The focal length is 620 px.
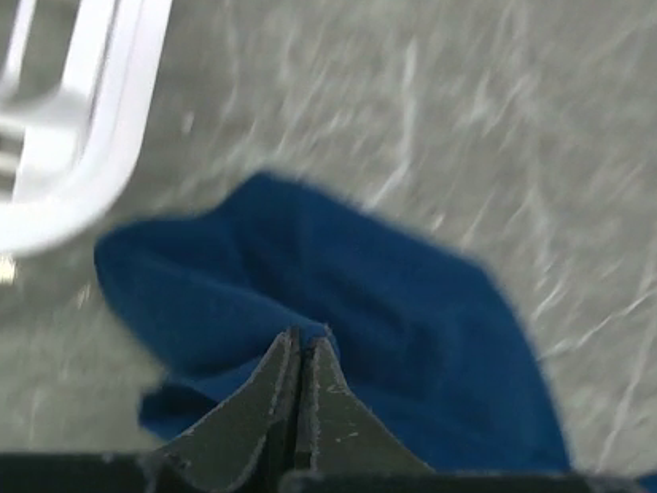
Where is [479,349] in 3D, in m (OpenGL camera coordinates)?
(0.099, -0.067, -0.405)

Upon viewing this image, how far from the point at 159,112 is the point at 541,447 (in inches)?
13.04

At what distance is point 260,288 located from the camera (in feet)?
1.144

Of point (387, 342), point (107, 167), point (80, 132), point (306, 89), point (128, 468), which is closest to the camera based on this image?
point (128, 468)

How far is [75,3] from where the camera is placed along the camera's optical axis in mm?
354

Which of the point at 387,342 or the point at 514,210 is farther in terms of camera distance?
the point at 514,210

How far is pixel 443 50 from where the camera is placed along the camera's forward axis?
0.453 m

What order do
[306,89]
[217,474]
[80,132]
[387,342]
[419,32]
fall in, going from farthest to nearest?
[419,32], [306,89], [387,342], [80,132], [217,474]

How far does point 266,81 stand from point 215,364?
18.8cm

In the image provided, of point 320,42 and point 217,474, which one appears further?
point 320,42

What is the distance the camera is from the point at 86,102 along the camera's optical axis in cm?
29.1

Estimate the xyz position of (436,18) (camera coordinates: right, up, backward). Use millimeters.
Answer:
(78, 164, -455)

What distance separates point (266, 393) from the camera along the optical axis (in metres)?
0.103

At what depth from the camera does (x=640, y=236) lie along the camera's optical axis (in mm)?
503

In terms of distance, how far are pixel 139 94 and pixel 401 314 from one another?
0.698 ft

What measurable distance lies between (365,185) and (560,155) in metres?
0.173

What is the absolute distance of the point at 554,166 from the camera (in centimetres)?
47.8

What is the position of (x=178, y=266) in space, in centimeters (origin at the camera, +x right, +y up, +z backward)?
(-8.0, -1.1, -33.3)

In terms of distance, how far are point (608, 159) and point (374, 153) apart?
211 mm

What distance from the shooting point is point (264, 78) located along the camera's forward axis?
396 mm

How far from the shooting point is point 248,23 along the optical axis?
39.7 centimetres

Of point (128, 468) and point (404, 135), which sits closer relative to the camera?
point (128, 468)

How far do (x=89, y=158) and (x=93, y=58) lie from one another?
0.109 meters
